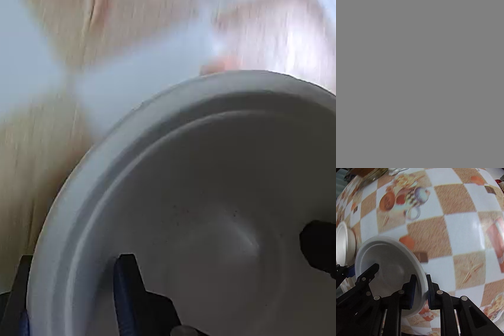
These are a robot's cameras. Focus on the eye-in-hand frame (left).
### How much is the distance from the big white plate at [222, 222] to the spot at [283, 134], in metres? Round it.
0.04 metres

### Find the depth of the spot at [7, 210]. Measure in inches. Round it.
5 inches

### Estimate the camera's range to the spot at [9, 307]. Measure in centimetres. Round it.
8 centimetres

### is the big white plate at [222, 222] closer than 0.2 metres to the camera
Yes

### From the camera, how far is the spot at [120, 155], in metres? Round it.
0.09 metres

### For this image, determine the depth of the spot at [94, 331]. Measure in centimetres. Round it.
11 centimetres

